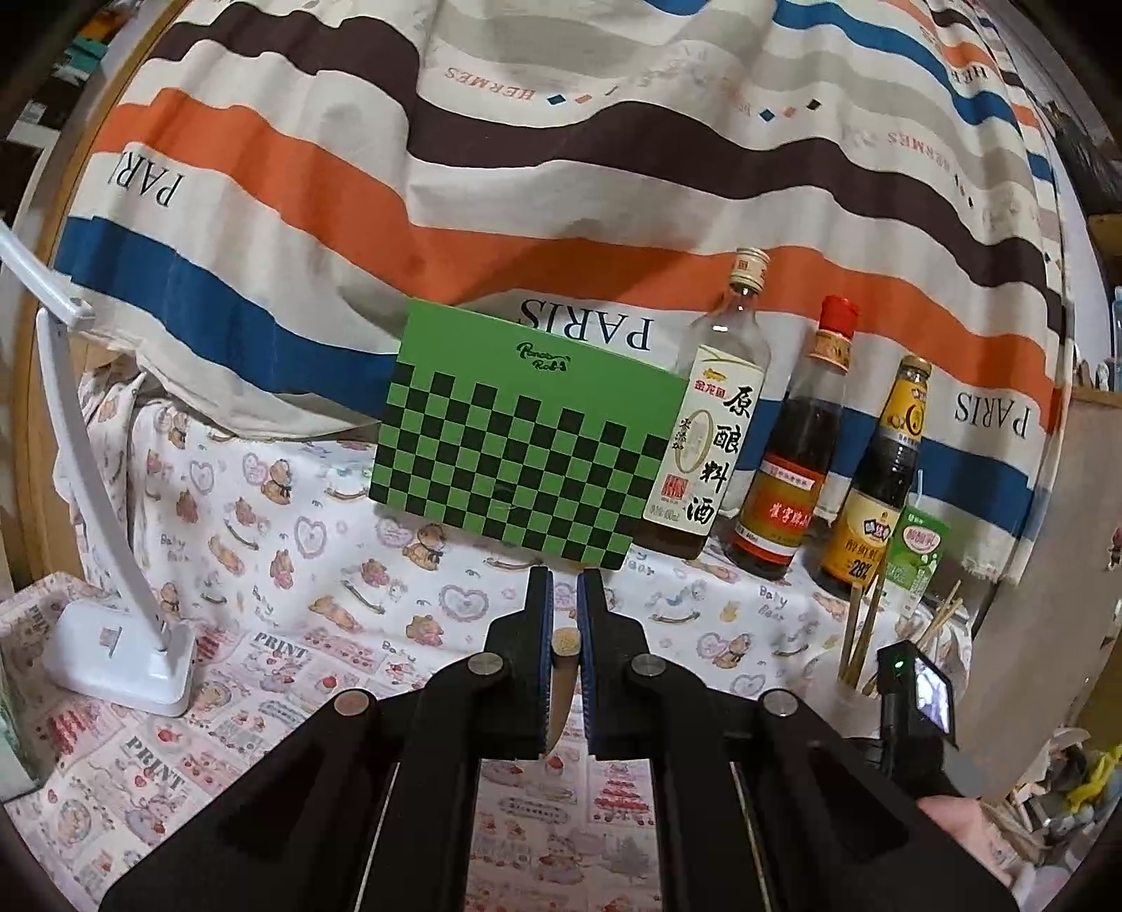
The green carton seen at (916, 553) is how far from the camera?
Looks like 33.0 cm.

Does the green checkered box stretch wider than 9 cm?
yes

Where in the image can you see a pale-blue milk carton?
I'd need a view that shows the pale-blue milk carton, and this one doesn't.

